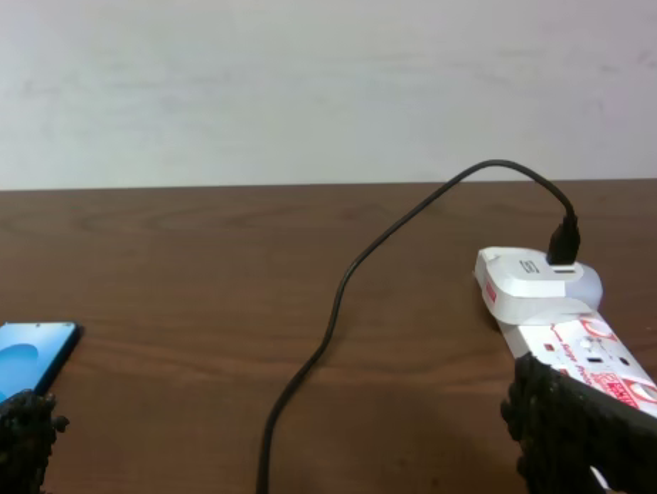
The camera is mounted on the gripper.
1. Where is the phone at pixel (16, 363) left-right relative to the gripper fingers, and how far? (in cm) Number only. Positive means left.
+18.5
2. How far should the end effector advance along its axis to be level with the phone at pixel (16, 363)? (in cm) Number only.
20.5
